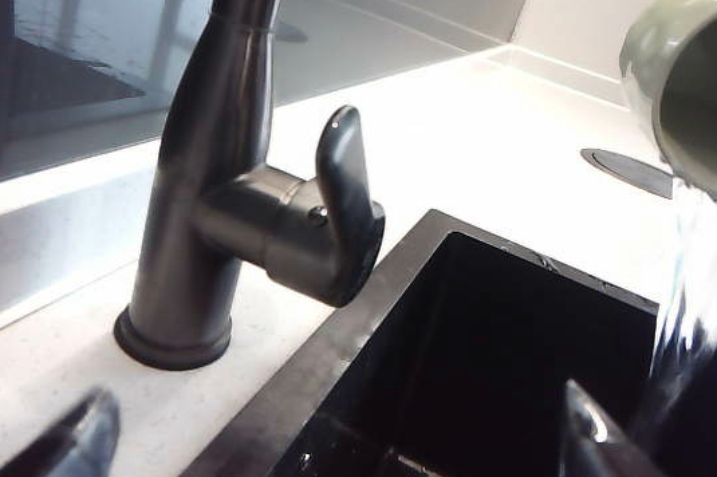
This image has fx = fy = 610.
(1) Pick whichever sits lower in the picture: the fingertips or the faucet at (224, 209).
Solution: In the picture, the fingertips appear lower than the faucet at (224, 209).
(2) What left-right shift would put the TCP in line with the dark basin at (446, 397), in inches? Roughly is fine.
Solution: Close to 2 in right.
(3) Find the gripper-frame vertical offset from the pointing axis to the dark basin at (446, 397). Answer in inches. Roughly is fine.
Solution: Move the gripper 13 in down.
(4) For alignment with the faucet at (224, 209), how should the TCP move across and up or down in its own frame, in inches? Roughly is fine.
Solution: You'd move 2 in left and 2 in down.
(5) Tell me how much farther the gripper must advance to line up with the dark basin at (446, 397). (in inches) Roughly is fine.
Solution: The dark basin at (446, 397) is 11 in ahead.
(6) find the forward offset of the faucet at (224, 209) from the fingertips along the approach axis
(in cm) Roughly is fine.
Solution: Approx. 13 cm.
